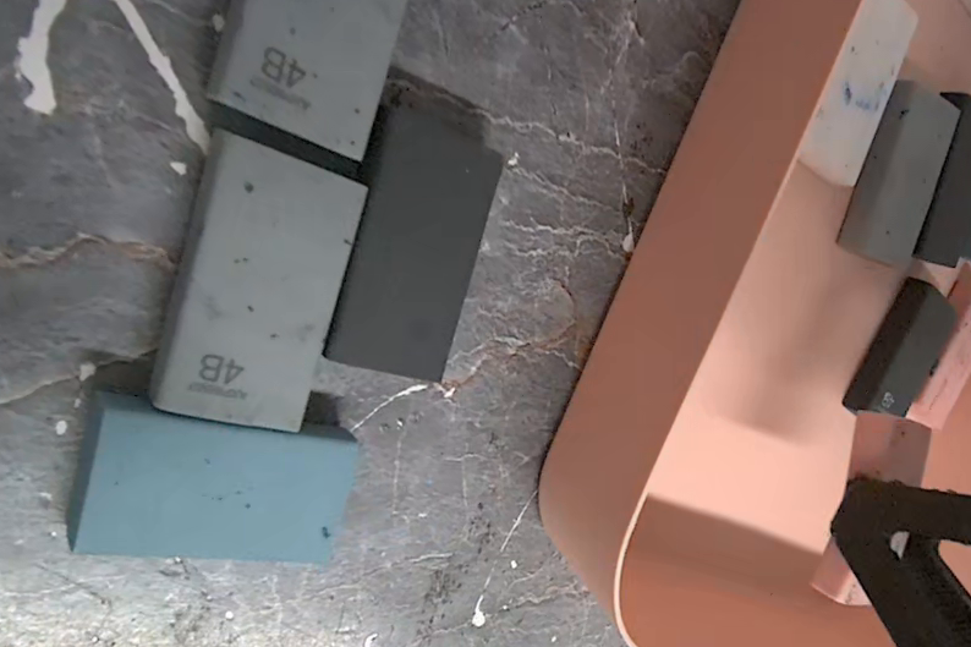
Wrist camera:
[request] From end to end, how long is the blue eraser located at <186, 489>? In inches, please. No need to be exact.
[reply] Roughly 2 in at its longest.
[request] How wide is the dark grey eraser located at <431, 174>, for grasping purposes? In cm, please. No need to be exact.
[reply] 2 cm, roughly.
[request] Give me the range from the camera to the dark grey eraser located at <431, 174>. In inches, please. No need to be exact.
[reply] Roughly 6 in from the viewpoint.
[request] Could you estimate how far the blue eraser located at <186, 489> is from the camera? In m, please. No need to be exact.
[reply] About 0.14 m from the camera.
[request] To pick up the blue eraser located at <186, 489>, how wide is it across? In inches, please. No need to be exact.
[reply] It measures about 1 in.
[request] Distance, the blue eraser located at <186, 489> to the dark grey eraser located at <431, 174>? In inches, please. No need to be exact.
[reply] roughly 3 in
